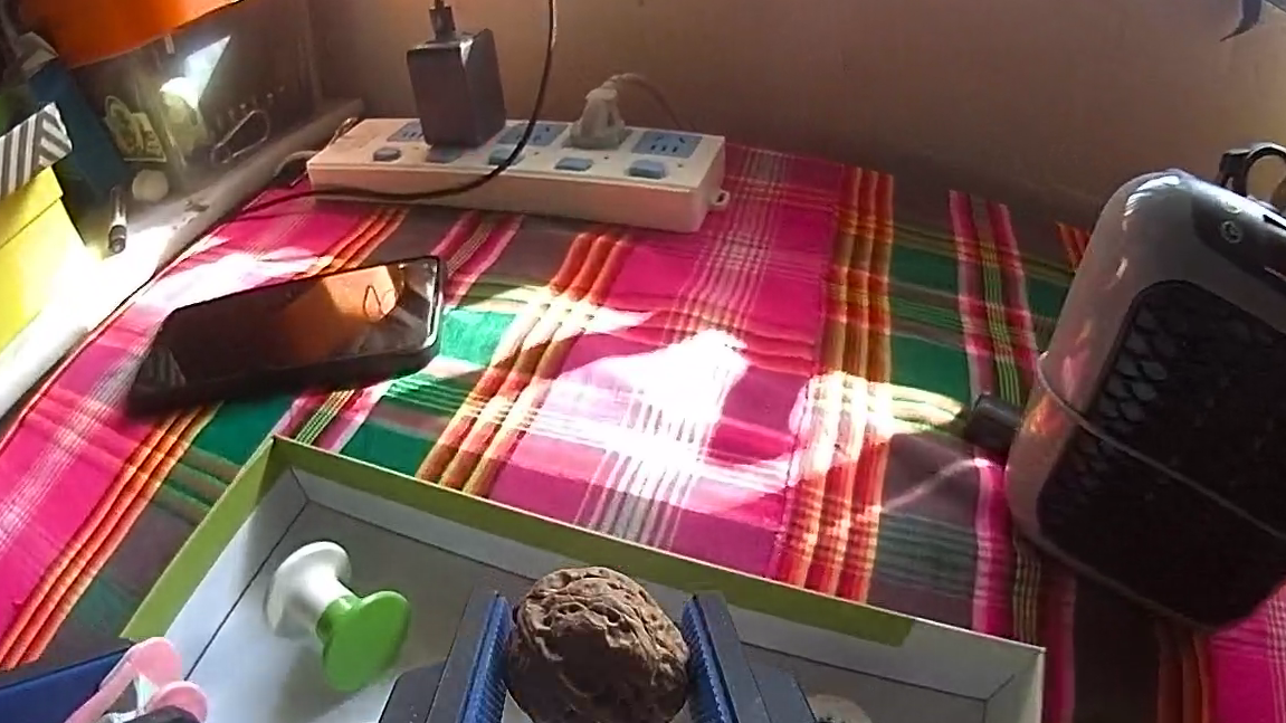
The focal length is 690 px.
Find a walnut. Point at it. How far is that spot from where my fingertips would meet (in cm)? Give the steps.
Where the fingertips would meet: at (593, 629), depth ≈ 12.9 cm
Walnut: at (596, 659), depth ≈ 10.0 cm
Forward = object depth − fingertip depth = 10.0 − 12.9 = -2.9 cm
Right of the fingertips ≈ 0.0 cm
Down from the fingertips ≈ -0.3 cm
Straight-line distance = √(forward² + right² + down²) = √((-2.9)² + 0.0² + (-0.3)²) = 2.9 cm
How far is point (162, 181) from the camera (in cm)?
45.6
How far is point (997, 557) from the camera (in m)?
0.20
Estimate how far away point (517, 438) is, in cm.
25.2
